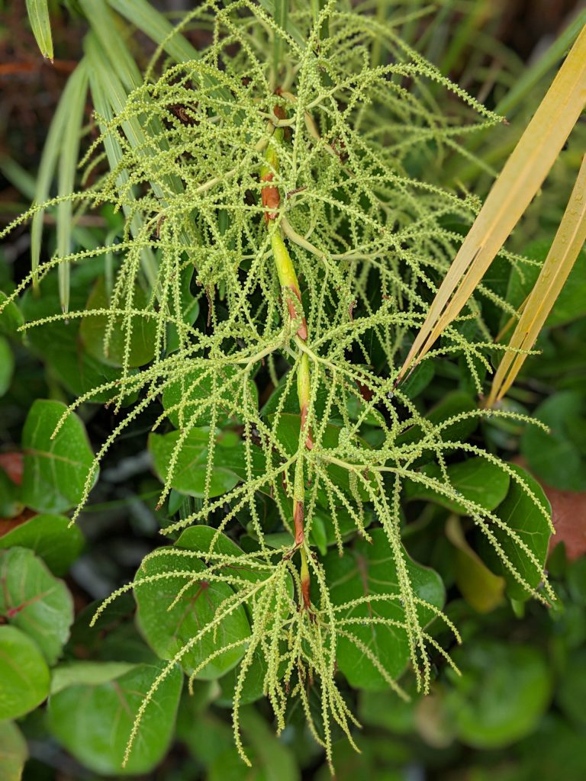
Figure out whether the green stem segment or the sea grape leaf at <367, 582> is nearer the camera. Tell me briefly.
It's the green stem segment.
Check the length of the sea grape leaf at <367, 582>. In meters, please. Tell me briefly.
I make the sea grape leaf at <367, 582> about 0.128m.
Quick question, how long is the green stem segment (meters)? Tell me briefly.
My estimate is 0.342m.
